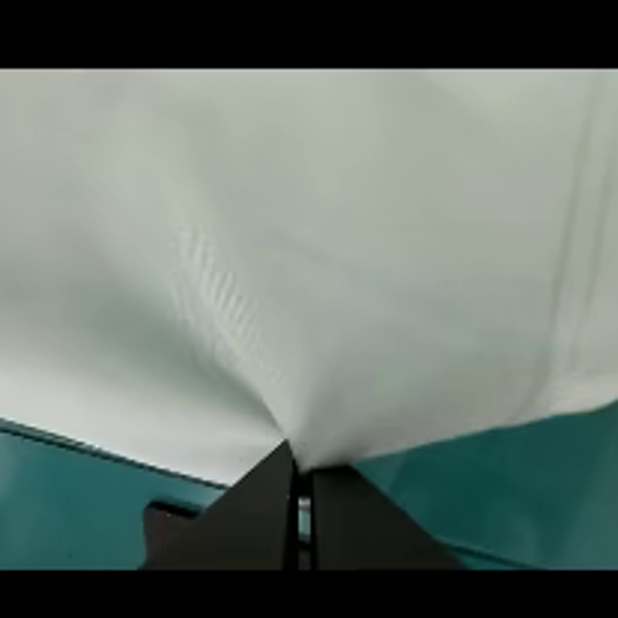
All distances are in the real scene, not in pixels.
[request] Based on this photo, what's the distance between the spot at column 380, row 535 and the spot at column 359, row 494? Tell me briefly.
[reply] Roughly 19 millimetres in a straight line.
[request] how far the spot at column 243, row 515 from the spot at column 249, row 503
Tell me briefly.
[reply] Best guess: 6 millimetres.
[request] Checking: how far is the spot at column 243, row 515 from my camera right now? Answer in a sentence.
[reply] The depth is 120 millimetres.
